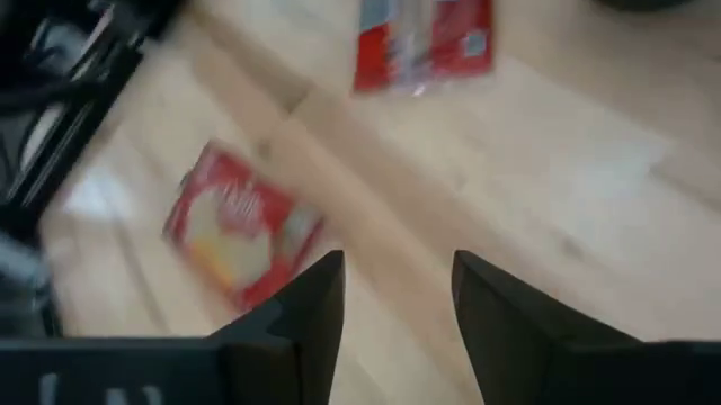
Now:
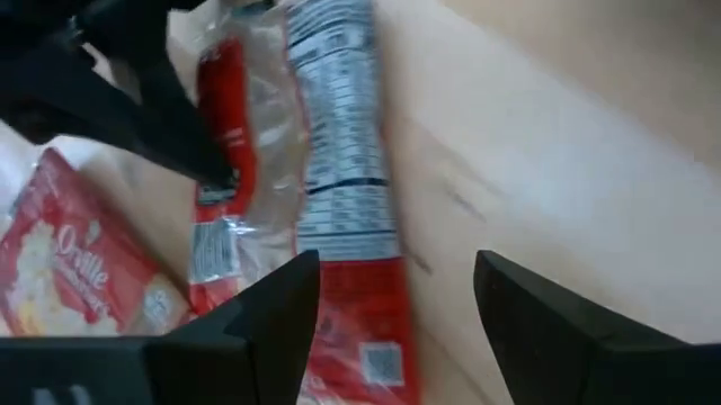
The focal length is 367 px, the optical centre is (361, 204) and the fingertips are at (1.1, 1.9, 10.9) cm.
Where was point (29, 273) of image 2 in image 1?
[200, 219]
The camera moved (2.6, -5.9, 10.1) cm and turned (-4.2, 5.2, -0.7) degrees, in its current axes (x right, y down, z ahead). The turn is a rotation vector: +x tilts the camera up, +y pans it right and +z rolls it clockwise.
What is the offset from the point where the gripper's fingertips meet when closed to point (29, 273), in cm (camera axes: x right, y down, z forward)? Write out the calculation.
In image 1: (200, 219)
Lens distortion: small
Corrected for the turn = (200, 219) rotated by (4.2, -5.2, 0.7) degrees = (159, 190)
Disparity in x = 159 − 29 = 130 px
Pixels from centre = 159 − 361 = -202 px
Depth = (focal length × move right − pixels from centre × move ahead) / disparity = (367 × 2.6 − (-202) × 10.1) / 130 = (954.2 − (-2040.2)) / 130 = 2994.4 / 130 = 23.0 cm
Right of the camera ≈ -21.1 cm
Down from the camera ≈ 4.5 cm
From the fingertips = (right, down, depth) − fingertips = (-21.1, 4.5, 23.0) − (1.1, 1.9, 10.9) = (-22.2, 2.6, 12.1) cm
Between the fingers? no
